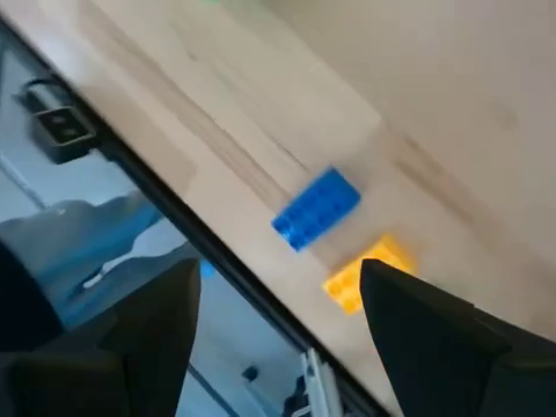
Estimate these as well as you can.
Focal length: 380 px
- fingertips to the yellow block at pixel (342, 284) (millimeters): 172
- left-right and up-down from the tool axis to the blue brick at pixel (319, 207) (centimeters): right 3.8 and down 3.9
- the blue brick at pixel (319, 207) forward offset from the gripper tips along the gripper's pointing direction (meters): 0.150
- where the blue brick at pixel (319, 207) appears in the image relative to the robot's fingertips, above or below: above
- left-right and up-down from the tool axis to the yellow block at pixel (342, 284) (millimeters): right 55 and down 91
